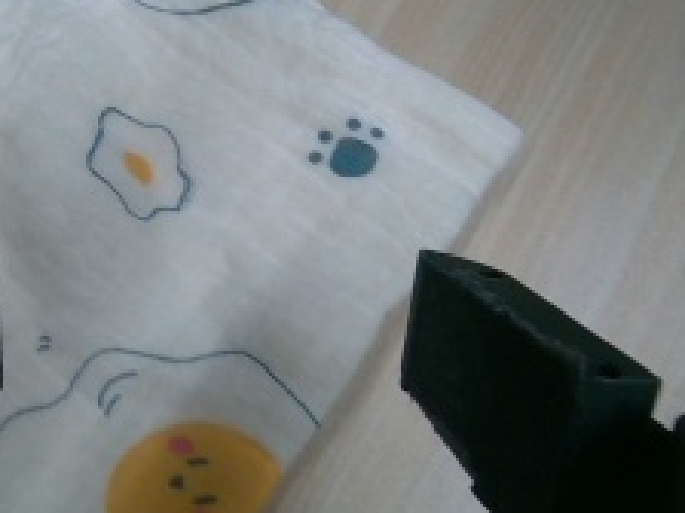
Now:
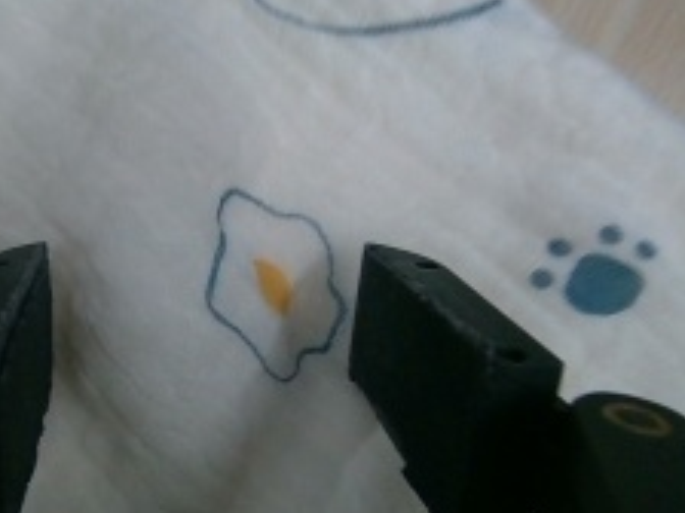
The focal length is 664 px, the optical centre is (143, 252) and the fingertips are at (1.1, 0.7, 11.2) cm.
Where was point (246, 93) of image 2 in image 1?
[123, 52]
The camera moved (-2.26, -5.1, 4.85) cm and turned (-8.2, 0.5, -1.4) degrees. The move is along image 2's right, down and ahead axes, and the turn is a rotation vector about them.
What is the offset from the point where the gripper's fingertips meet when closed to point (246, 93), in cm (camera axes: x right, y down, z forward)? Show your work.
Same point in image 1: (123, 52)
Lens distortion: small
Without the rotation = (123, 52) rotated by (8.2, -0.5, 1.4) degrees = (122, -58)
Shift in y = -58 - 93 = -151 px
Pixels from centre = -58 - 252 = -310 px
Depth = (focal length * move down - pixels from centre * move ahead) / shift = (664 * (-5.1) - (-310) * 4.85) / (-151) = (-3386.4 - (-1503.5)) / (-151) = -1882.9 / (-151) = 12.5 cm
Right of the camera = (x - centre x) * depth / focal length = (246 - 143) * 12.5 / 664 = 1.9 cm
Down from the camera = (y - centre y) * depth / focal length = (93 - 252) * 12.5 / 664 = -3.0 cm
From the fingertips = (right, down, depth) - fingertips = (1.9, -3.0, 12.5) - (1.1, 0.7, 11.2) = (0.8, -3.7, 1.3) cm
Between the fingers? no
